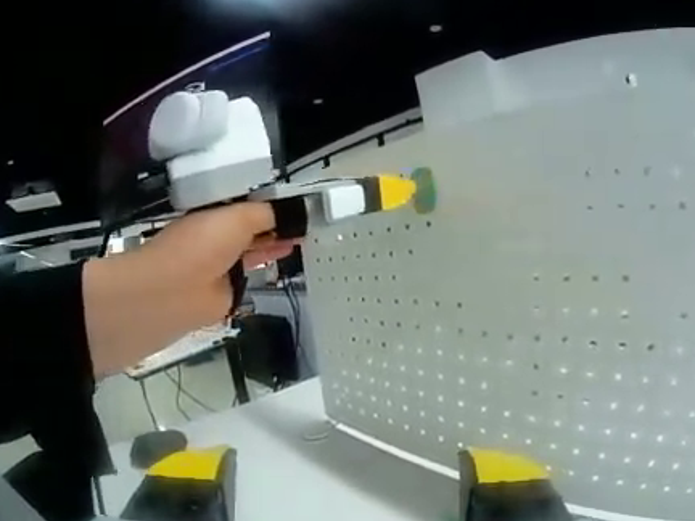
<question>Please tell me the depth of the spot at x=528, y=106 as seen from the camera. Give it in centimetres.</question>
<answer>22.9 centimetres</answer>
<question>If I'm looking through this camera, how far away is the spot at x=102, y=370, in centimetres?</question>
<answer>15.8 centimetres</answer>
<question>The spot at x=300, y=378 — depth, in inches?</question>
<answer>103.1 inches</answer>
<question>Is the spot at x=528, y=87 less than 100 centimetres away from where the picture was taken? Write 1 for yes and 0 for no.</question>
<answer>0</answer>
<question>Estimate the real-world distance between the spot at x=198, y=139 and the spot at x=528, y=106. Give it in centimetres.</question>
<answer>24.4 centimetres</answer>
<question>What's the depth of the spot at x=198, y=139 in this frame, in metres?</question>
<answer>0.175 metres</answer>
